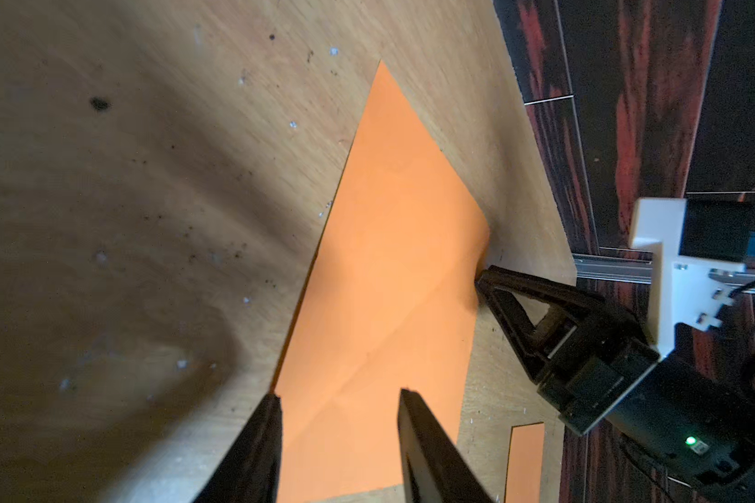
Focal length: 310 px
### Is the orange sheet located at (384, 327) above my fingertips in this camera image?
Yes.

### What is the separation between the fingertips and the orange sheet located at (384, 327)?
7.6 centimetres.

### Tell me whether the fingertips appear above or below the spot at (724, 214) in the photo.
Below.

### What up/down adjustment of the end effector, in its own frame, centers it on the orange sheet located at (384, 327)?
3.0 centimetres down.

